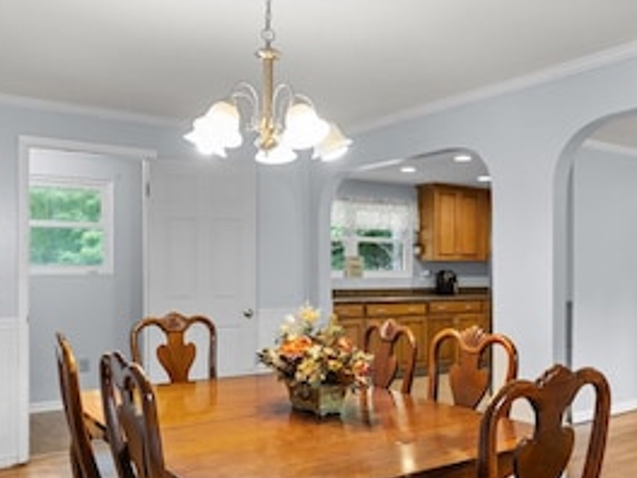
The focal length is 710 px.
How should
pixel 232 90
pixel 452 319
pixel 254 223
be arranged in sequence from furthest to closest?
1. pixel 452 319
2. pixel 254 223
3. pixel 232 90

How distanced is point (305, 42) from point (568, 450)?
8.49 ft

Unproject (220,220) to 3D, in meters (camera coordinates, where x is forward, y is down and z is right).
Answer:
(5.36, -0.12, -0.69)

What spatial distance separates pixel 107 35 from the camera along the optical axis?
3.55m

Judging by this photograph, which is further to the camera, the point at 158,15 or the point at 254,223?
the point at 254,223

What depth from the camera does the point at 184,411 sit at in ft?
8.47

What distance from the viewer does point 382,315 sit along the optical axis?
301 inches

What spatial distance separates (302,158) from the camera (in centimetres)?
574

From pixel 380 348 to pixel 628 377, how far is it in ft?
12.0

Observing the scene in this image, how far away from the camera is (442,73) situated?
158 inches

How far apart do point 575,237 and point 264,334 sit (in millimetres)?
2584

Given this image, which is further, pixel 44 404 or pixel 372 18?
pixel 44 404

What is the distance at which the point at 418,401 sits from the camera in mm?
2618

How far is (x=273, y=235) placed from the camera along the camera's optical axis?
5688 millimetres

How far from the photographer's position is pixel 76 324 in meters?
6.46

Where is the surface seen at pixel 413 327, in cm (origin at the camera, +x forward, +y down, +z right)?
(779, 99, 108)

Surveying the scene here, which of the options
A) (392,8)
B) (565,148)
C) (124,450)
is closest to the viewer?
(124,450)

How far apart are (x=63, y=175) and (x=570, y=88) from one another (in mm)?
4487

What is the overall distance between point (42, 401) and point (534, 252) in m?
4.45

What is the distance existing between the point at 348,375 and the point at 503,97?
94.8 inches

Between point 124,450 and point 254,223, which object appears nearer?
point 124,450

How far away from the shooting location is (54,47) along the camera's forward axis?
376 centimetres

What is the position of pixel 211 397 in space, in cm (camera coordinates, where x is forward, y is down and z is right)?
(286, 63, -42)
